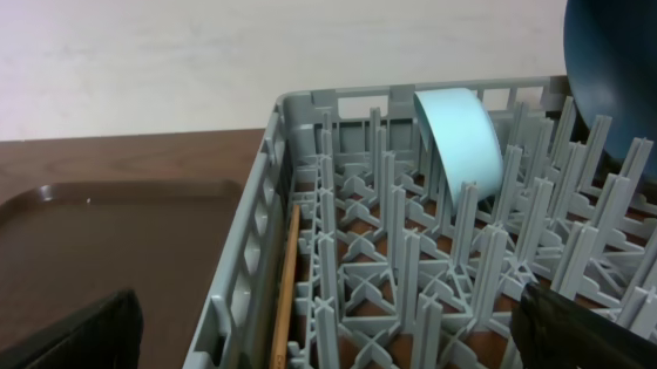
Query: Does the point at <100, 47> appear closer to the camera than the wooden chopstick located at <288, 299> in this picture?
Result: No
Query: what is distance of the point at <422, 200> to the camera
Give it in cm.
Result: 40.7 centimetres.
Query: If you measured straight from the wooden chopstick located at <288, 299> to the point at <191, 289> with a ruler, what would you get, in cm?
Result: Just about 9.2 centimetres.
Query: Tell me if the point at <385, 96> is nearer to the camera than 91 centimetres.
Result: Yes
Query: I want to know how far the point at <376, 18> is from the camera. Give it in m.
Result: That's 0.531 metres.
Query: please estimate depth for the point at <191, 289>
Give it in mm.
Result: About 322 millimetres from the camera.
